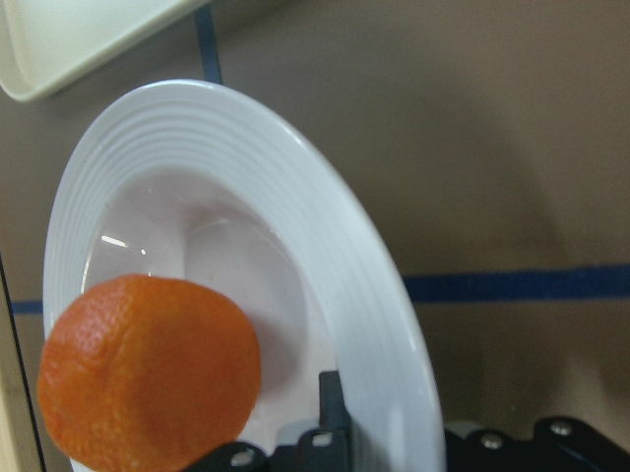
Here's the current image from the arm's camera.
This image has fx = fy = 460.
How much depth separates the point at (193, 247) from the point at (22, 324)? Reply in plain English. 13.8 centimeters farther.
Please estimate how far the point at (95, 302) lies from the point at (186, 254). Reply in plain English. My estimate is 4.6 centimeters.
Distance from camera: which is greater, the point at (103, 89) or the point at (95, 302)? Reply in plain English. That's the point at (103, 89).
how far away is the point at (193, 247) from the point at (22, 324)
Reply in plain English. About 22.2 centimeters, straight-line.
